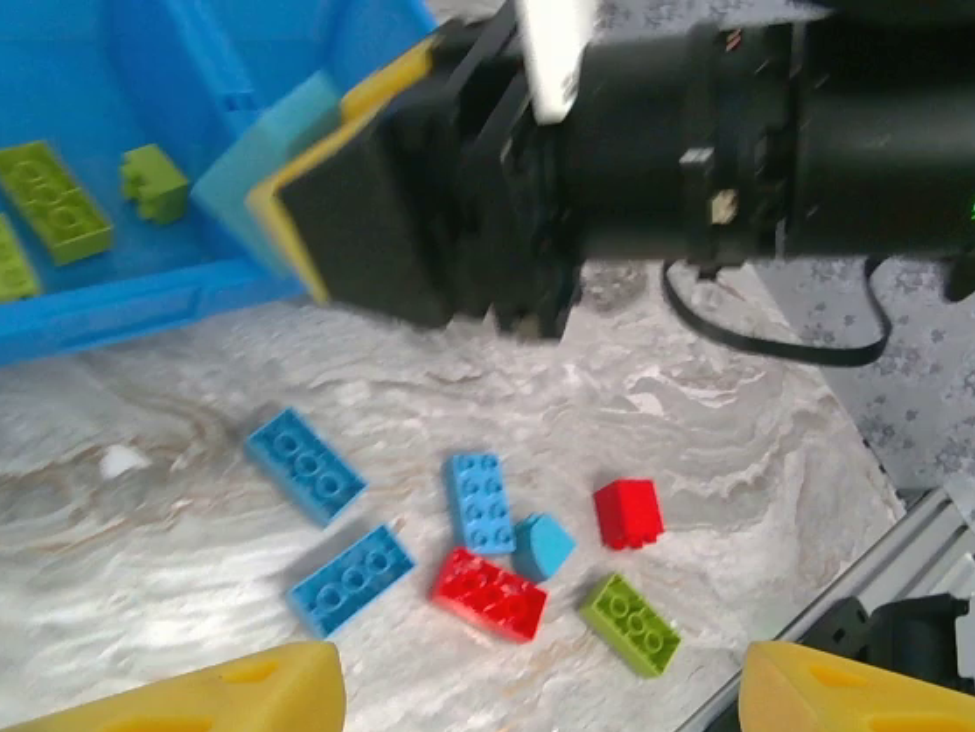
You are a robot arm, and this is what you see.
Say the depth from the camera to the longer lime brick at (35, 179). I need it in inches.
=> 14.4 inches or so.
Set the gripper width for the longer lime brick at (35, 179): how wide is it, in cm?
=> Around 3.4 centimetres across.
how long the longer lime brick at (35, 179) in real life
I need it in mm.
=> It's about 68 millimetres long.
